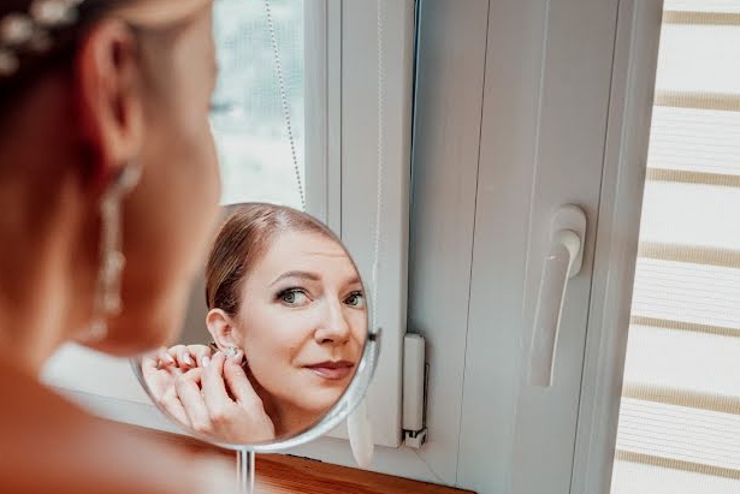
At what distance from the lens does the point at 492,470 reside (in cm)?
95

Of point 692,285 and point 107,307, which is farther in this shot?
point 692,285

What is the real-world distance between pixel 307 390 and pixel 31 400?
0.84 ft

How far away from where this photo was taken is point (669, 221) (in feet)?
2.71

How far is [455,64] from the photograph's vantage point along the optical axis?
0.84 metres

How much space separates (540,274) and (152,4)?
570 mm

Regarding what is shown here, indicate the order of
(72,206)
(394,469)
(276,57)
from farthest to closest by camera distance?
(394,469) → (276,57) → (72,206)

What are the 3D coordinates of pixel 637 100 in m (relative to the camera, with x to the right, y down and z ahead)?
(0.23, -0.12, 0.79)

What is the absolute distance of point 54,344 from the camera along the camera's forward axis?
370 millimetres

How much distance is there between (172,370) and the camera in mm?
566

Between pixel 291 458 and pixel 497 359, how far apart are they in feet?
0.84

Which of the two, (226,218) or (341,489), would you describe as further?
(341,489)

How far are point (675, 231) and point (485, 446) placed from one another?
0.30 metres

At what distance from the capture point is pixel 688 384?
861 millimetres

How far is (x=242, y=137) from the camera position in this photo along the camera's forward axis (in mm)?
629

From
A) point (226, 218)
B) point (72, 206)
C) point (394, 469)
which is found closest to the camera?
point (72, 206)

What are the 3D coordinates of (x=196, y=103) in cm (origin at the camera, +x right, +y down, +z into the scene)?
(-8, -6, 39)

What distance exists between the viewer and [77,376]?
17.3 inches

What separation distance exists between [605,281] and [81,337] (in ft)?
1.90

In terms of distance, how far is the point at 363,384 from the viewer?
23.5 inches

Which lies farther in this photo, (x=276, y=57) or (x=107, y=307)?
(x=276, y=57)

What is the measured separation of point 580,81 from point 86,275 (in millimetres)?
546

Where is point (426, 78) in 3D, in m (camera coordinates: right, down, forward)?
(0.05, -0.16, 0.86)
